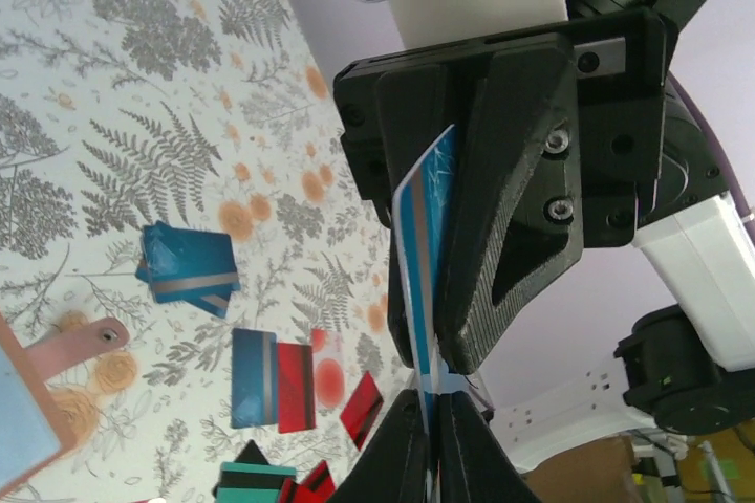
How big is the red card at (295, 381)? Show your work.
Actual span ≈ 8.5 cm
Opposite edges: (295, 344), (296, 430)
Span in the image = √((296 − 295)² + (430 − 344)²) = 86 px
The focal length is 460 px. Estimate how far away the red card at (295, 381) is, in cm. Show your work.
Depth = focal length × actual span / span in the image = 460 × 8.5 / 86 = 45.5 cm
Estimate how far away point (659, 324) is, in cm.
39.5
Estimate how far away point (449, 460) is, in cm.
6.5
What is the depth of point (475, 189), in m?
0.094
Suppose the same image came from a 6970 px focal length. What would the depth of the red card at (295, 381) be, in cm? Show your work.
Depth = focal length × actual span / span in the image = 6970 × 8.5 / 86 = 688.9 cm
